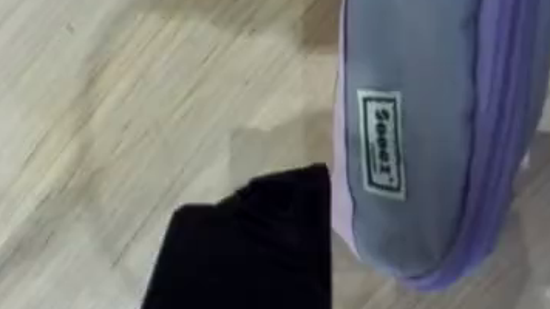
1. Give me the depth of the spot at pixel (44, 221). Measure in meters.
0.283 m
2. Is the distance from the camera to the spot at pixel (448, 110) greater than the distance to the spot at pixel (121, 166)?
Nope
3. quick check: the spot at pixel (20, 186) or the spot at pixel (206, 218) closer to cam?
The spot at pixel (206, 218)
